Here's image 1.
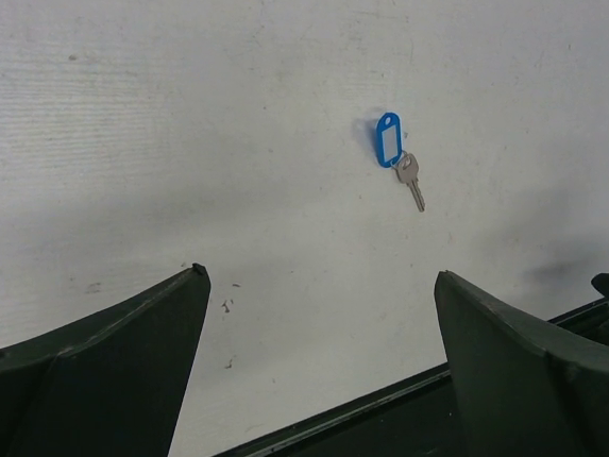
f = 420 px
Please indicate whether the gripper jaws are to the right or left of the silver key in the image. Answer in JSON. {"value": "left"}
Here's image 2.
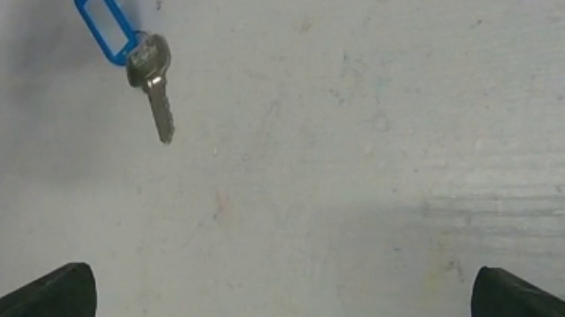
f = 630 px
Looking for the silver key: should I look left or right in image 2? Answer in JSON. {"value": "left"}
